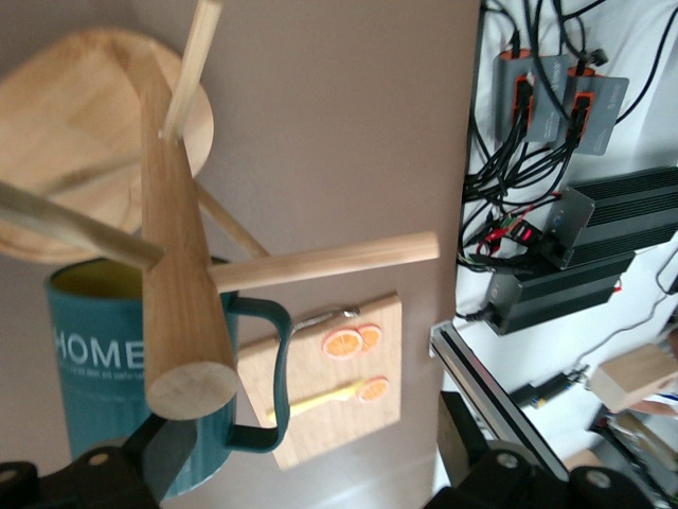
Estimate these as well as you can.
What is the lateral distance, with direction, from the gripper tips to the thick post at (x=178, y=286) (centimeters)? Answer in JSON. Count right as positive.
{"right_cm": -4}

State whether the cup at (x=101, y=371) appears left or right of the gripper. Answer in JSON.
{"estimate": "left"}

